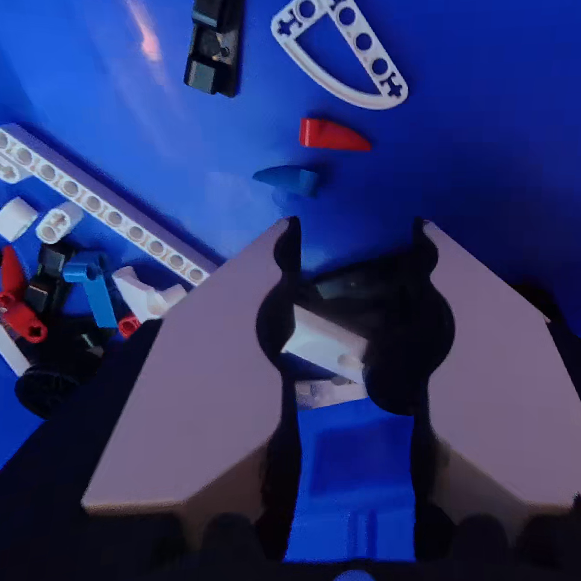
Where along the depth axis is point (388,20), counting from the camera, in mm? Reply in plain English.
In this image, the depth of point (388,20) is roughly 132 mm.
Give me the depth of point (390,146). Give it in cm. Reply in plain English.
Relative to the camera, point (390,146) sits at a depth of 15 cm.
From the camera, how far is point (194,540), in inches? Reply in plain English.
Point (194,540) is at a depth of 3 in.
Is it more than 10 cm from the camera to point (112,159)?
yes
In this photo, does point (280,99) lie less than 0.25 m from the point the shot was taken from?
yes
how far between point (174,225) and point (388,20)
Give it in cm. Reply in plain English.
The straight-line distance between point (174,225) and point (388,20) is 10 cm.
